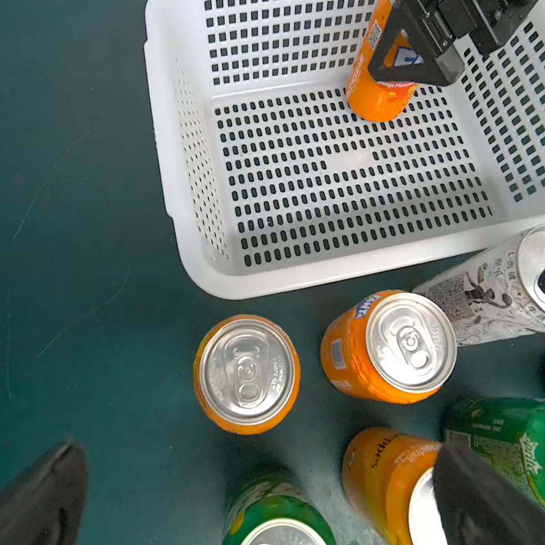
How far ahead of the fingertips is the white perforated basket at <173, 176>, measured along the gripper's pointing direction? Round it.
Answer: 19 cm.
In the wrist view, how should the gripper be shifted to sit in line with the white perforated basket at <173, 176>? Round it.
Answer: Left: 6 cm / up: 2 cm.
